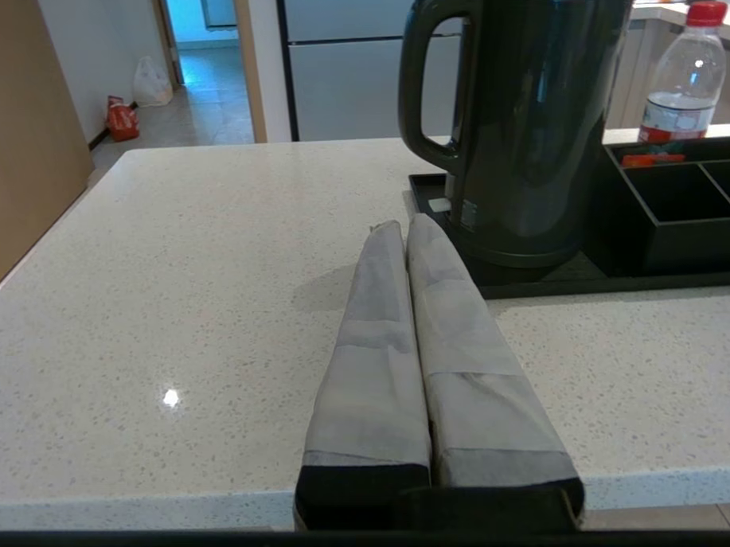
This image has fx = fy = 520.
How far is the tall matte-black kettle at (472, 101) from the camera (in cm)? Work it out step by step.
Physical span ≈ 18.3 cm
Endpoints: (398, 84), (602, 132)
Span in the image = √((602 − 398)² + (132 − 84)²) = 210 px
Distance = focal length × physical span ÷ span in the image = 520 × 18.3 ÷ 210 = 45.3 cm
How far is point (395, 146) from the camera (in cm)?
77.9
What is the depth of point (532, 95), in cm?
42.2
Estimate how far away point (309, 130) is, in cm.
200.6
